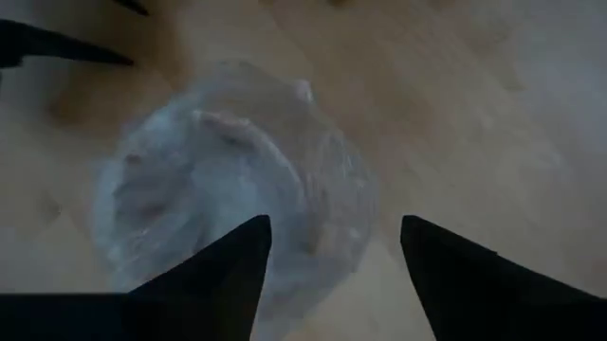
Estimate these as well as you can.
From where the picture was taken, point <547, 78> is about 20.2 centimetres away.
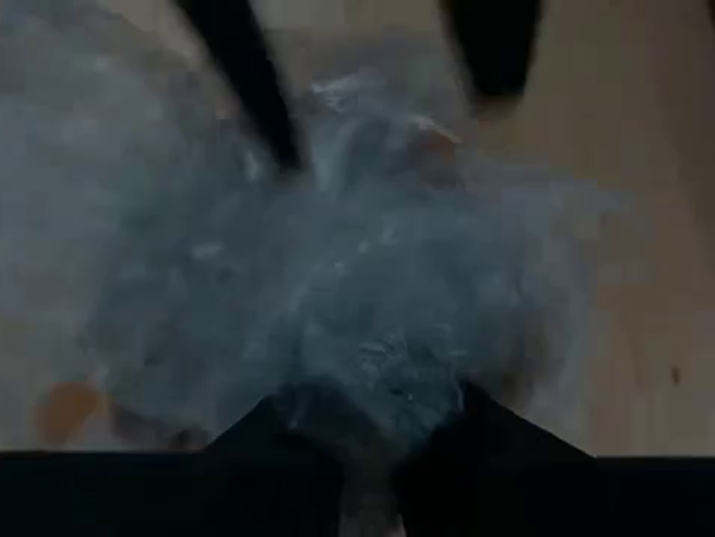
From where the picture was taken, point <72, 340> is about 17.4 centimetres away.
